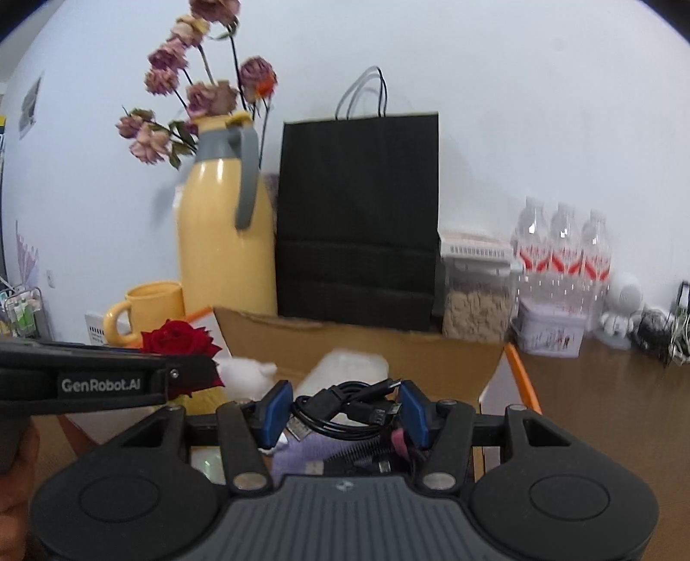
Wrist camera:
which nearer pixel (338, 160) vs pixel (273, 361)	pixel (273, 361)
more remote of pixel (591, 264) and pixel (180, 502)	pixel (591, 264)
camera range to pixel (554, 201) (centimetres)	44.6
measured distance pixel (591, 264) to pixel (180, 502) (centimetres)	57.9
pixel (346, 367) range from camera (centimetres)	28.9
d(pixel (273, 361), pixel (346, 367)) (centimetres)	10.3
